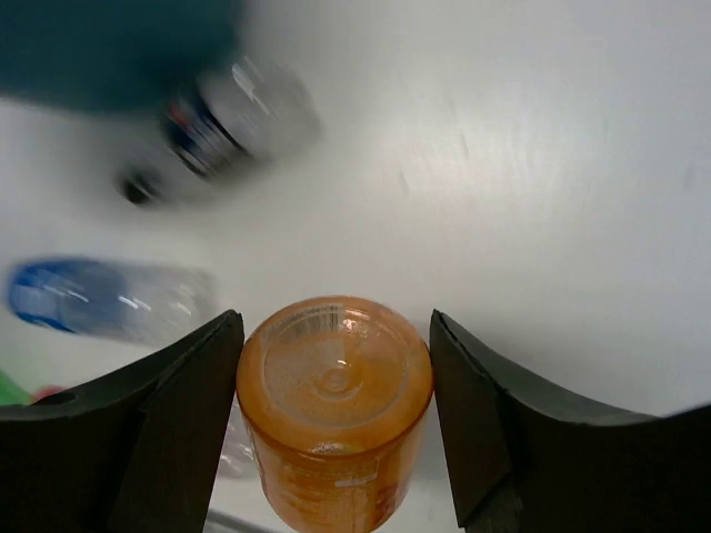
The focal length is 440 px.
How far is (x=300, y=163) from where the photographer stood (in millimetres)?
334

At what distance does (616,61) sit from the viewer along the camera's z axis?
261mm

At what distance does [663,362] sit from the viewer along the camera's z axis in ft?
0.850

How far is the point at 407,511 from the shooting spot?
1.045 ft

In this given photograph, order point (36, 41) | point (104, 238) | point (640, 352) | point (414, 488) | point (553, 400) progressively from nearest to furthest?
point (553, 400), point (36, 41), point (640, 352), point (414, 488), point (104, 238)

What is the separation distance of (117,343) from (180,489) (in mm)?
366

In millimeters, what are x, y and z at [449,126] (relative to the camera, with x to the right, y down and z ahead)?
(64, -100, 295)

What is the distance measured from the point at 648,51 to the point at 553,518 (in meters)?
0.293

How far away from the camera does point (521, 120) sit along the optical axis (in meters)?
0.280

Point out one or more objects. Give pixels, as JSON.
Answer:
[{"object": "small orange plastic bottle", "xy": [333, 389]}]

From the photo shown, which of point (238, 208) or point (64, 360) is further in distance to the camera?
point (64, 360)

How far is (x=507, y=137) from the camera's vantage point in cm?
28.3

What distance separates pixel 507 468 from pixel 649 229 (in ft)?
0.809

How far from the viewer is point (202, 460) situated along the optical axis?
10.7cm

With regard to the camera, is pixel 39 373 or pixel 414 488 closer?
pixel 414 488

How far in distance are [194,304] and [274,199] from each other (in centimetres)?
11.8

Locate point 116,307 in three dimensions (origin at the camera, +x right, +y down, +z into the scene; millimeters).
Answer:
(-209, 30, 376)

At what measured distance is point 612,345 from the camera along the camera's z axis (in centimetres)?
26.8
